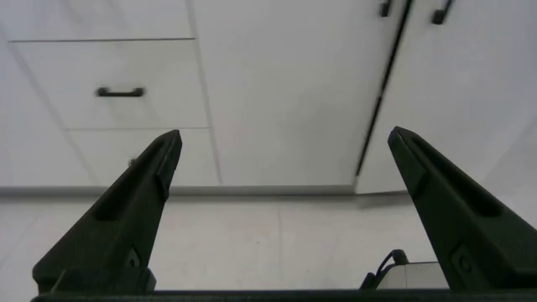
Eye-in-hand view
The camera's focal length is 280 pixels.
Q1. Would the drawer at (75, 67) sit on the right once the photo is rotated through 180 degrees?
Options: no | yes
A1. yes

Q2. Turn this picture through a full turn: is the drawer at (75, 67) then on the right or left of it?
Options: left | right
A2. left

